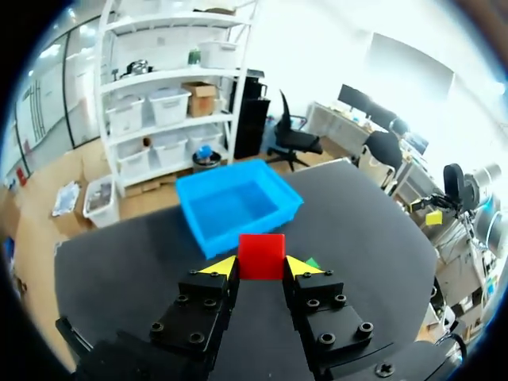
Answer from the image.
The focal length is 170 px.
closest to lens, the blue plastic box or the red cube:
The red cube
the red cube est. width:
3.3 cm
